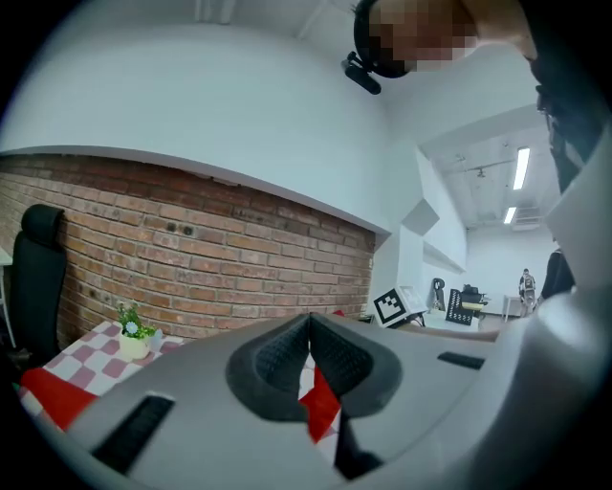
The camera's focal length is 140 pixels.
Question: I need to know which of the point at [225, 179] and the point at [291, 291] is farther from the camera.
Answer: The point at [291, 291]

Question: Give me the range from the camera to the point at [433, 238]. Use m.
Answer: About 1.241 m

Question: please estimate depth for the point at [225, 309]
Use m.
Answer: About 0.526 m

